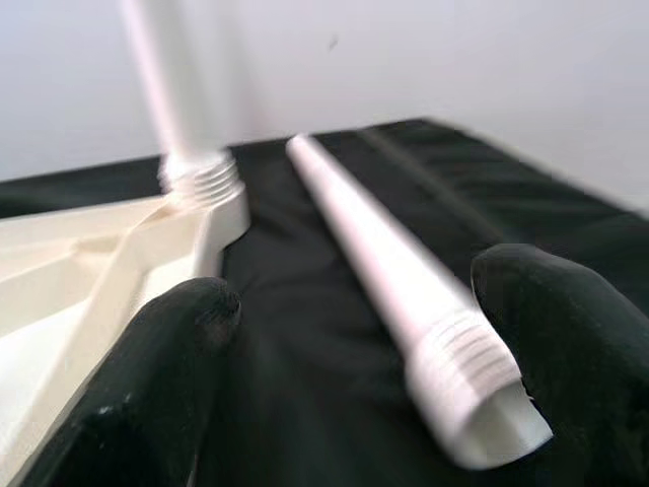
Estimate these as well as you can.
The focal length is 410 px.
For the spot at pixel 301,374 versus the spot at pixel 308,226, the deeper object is the spot at pixel 308,226.
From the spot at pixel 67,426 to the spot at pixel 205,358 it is 0.025 m.
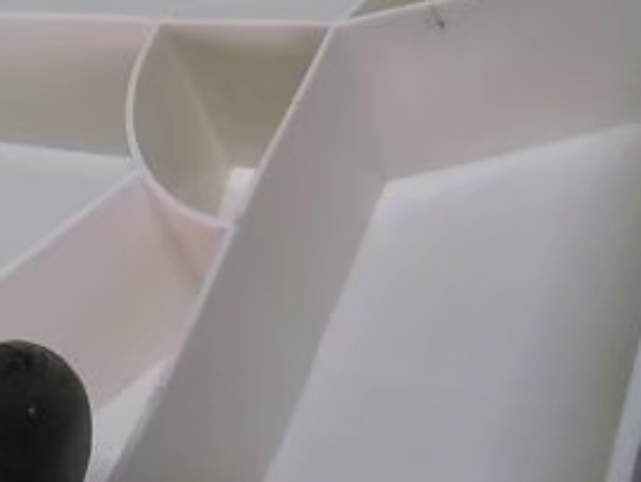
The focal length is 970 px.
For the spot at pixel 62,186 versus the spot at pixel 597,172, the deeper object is the spot at pixel 62,186.
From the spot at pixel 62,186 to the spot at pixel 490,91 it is 0.088 m.
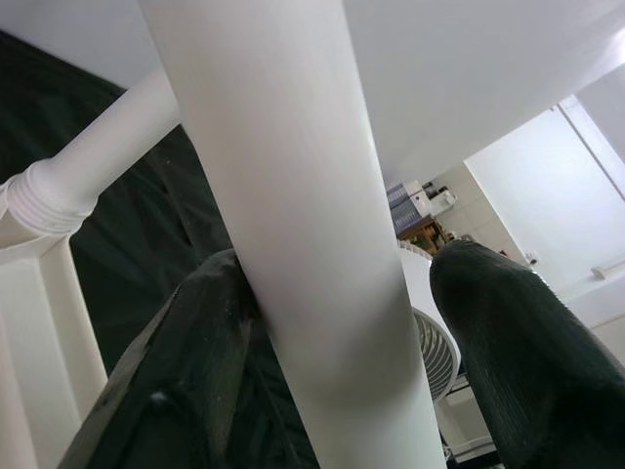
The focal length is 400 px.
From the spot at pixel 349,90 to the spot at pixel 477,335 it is 0.051 m.
